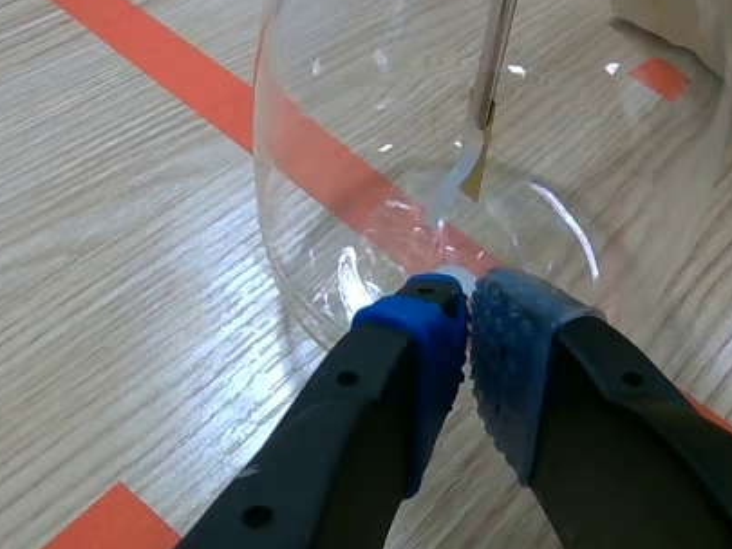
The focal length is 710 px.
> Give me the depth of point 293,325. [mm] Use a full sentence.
Measured from the camera, point 293,325 is 174 millimetres away.
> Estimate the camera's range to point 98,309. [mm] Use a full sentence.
The camera sees point 98,309 at a depth of 178 millimetres.
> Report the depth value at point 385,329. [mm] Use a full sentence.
In this image, the depth of point 385,329 is roughly 104 millimetres.
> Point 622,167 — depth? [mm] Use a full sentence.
Along the camera's viewing axis, point 622,167 is 208 millimetres out.
